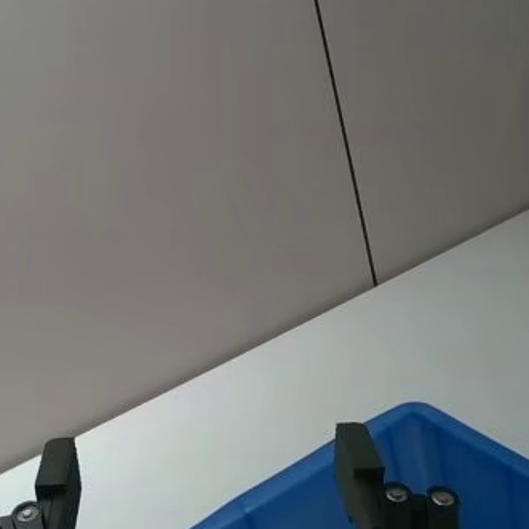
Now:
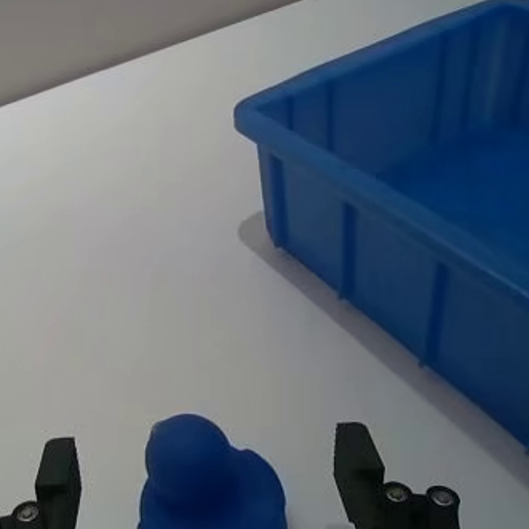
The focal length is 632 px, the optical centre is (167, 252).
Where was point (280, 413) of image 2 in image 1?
out of view
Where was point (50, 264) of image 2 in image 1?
out of view
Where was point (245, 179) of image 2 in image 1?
out of view
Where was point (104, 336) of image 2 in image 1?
out of view
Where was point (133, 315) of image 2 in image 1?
out of view
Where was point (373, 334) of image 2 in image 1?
out of view
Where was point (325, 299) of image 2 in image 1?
out of view
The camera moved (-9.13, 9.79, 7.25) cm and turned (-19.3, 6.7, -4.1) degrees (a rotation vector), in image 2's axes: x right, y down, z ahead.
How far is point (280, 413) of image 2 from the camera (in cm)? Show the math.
Match in image 1: out of view, so can't triangulate
Estimated depth ~ 24.8 cm
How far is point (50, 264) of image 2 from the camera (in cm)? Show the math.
Match in image 1: out of view, so can't triangulate
Estimated depth ~ 33.4 cm
